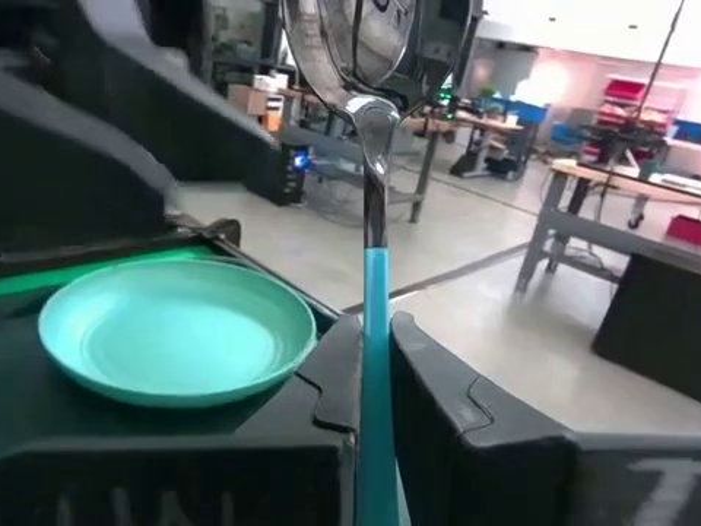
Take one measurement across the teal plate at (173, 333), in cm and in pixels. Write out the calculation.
Physical size ≈ 24.1 cm
Opposite edges: (40, 333), (316, 333)
Size in the image = 316 - 40 = 276 px
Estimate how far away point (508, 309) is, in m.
2.794
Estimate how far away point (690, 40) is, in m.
3.920
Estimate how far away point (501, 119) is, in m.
5.065
